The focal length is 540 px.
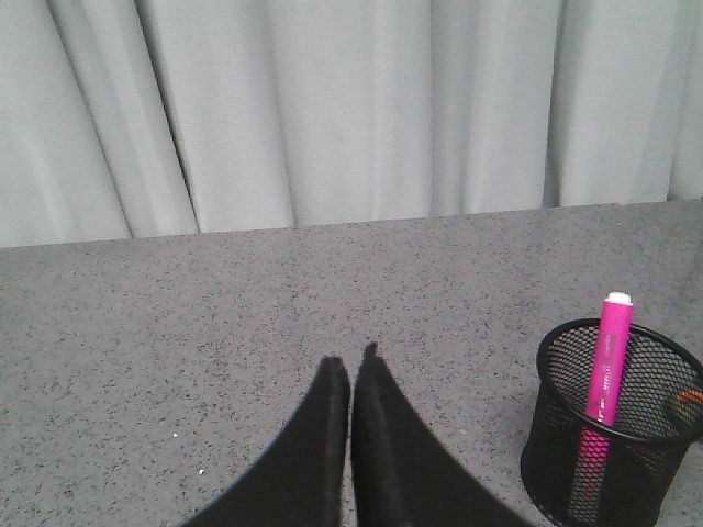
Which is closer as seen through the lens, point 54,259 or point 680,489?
point 680,489

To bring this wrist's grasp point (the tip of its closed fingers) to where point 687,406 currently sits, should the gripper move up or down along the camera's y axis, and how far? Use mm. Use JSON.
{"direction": "down", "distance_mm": 56}

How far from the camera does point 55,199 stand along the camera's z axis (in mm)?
562

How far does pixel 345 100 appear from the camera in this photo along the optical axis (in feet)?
1.83

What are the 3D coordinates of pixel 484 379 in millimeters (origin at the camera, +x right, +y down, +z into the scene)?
(101, 105, 416)

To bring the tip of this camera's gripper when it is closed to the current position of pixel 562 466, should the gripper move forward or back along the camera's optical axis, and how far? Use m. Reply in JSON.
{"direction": "forward", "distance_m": 0.185}

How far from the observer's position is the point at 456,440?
37.0 cm

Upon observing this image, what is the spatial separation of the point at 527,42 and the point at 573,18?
0.212 feet

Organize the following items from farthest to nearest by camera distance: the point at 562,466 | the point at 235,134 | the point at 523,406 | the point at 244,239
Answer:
the point at 244,239 → the point at 235,134 → the point at 523,406 → the point at 562,466

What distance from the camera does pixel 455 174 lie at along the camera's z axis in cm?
62.1

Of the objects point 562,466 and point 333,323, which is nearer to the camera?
point 562,466

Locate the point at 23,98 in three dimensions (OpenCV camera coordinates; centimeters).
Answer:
(-30.3, -13.2, 50.4)

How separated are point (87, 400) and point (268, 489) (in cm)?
39.8

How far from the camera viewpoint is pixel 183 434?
0.38m

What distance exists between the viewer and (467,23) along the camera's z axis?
534 millimetres

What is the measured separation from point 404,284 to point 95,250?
12.89 inches

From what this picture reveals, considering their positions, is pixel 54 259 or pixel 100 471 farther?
pixel 54 259

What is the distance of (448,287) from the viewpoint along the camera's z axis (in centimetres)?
51.3

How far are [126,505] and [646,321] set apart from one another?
423mm

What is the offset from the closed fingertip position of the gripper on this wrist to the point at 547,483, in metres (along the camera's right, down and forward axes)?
(0.115, 0.108, 0.203)

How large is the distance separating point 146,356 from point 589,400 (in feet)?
1.08

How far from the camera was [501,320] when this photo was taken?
1.552 ft

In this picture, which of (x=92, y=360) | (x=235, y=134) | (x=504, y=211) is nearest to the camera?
(x=92, y=360)

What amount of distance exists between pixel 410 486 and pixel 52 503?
358 mm

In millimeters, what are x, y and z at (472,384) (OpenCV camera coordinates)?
(91, 108, 412)

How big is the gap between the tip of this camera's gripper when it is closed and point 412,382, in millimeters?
311

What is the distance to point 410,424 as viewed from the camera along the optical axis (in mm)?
84
